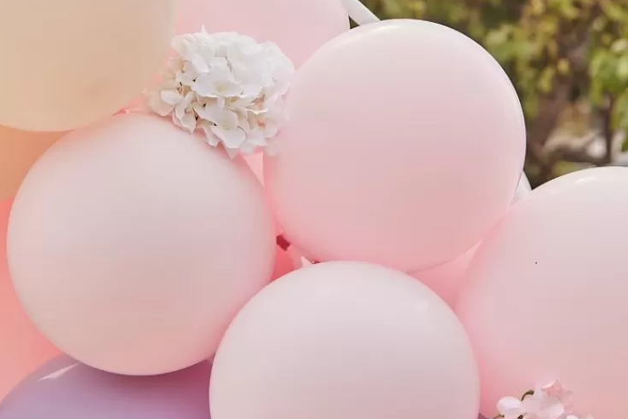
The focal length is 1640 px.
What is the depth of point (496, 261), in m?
1.636
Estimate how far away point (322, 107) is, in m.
1.618
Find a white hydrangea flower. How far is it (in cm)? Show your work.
Location: (225, 89)
Endpoints: (163, 72), (282, 106)
Apparent size = √((282 - 163)² + (106 - 72)²) = 124 px
True size ≈ 12.3 cm
Depth = focal length · true size / apparent size = 1640 · 12.3 / 124 = 162.7 cm
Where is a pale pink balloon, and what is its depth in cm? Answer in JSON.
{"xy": [344, 393], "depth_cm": 154.0}
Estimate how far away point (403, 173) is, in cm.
158.8
